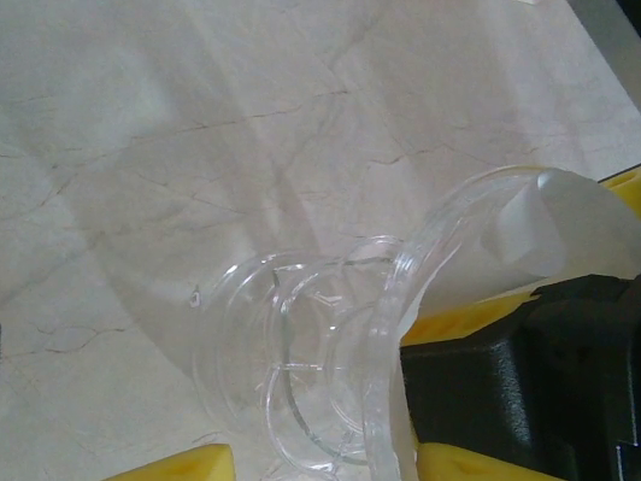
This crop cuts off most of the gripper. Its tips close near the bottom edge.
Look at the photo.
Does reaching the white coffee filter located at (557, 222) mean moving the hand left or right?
right
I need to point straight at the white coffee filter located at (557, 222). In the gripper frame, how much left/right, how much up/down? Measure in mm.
right: 73mm / up: 27mm
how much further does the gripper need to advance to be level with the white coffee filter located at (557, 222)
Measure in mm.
roughly 73mm
